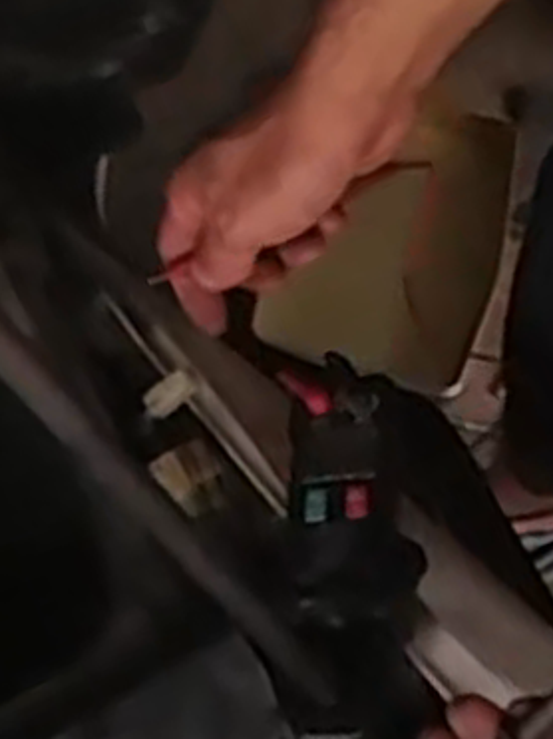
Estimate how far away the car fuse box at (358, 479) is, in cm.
60.1
